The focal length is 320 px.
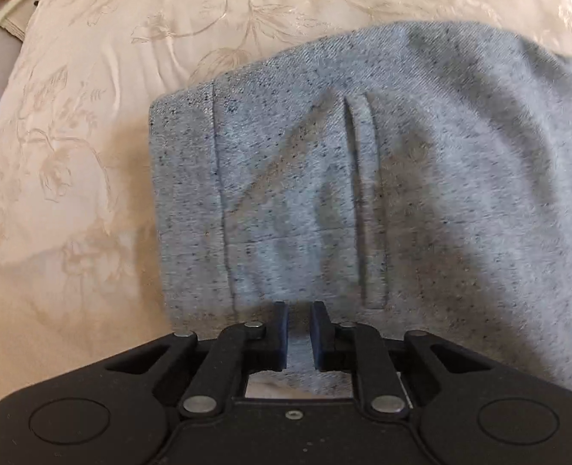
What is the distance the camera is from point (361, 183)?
0.142m

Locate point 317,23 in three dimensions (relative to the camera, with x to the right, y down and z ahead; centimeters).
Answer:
(2.0, -14.9, 19.4)

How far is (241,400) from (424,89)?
0.508 ft

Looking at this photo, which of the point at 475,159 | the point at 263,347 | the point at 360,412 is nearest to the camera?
the point at 360,412

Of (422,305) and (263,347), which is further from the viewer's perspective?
(422,305)

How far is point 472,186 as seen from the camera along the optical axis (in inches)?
5.07

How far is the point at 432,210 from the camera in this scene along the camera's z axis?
0.129m

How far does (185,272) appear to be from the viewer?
6.03 inches

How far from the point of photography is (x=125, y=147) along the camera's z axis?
0.199m

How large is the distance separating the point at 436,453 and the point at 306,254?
0.108 m

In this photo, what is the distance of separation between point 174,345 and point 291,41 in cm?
19.9

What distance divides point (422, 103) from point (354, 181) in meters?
0.053

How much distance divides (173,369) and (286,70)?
142 mm

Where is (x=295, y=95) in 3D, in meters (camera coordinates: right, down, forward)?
(0.004, -0.067, 0.148)

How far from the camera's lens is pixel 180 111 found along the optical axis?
6.23 inches

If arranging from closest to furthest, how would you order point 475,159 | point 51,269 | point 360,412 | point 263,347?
point 360,412 → point 263,347 → point 475,159 → point 51,269

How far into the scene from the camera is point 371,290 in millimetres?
141

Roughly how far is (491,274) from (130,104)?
0.813 ft

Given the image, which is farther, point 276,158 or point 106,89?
point 106,89

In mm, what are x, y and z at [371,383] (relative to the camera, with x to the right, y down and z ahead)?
(20, 35, 67)

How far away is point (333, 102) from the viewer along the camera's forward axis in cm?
14.3

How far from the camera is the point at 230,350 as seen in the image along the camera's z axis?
0.085 m
